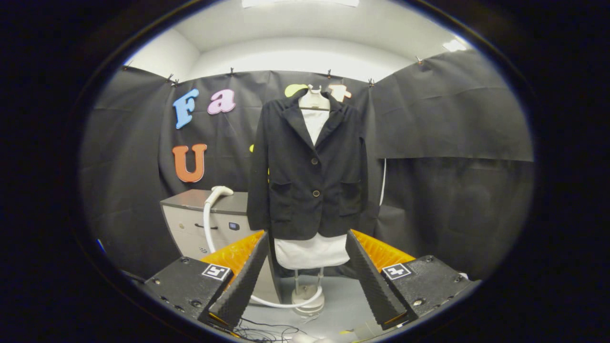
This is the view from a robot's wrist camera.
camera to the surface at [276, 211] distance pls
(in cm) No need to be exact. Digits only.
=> 53
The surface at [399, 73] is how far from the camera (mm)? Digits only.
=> 714
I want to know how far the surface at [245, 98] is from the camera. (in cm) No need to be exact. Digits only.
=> 91
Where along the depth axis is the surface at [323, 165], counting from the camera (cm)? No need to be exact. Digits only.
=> 56
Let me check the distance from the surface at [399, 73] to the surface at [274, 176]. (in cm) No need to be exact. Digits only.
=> 116
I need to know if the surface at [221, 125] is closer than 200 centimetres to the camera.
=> Yes.
